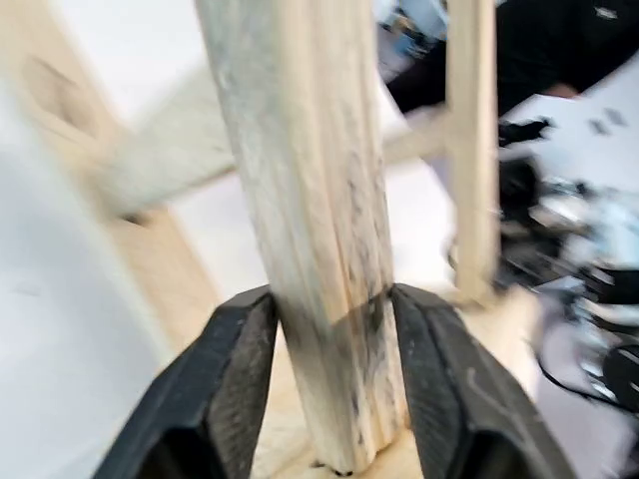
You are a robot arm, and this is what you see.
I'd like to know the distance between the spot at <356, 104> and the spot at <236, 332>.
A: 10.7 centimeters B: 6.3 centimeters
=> B
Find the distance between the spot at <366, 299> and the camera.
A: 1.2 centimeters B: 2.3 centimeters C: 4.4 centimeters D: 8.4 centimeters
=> D
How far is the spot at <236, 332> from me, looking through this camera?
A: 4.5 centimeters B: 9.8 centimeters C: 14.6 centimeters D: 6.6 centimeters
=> D
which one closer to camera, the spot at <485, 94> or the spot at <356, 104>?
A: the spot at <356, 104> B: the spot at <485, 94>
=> A
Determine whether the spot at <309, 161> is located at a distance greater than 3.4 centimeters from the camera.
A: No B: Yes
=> B
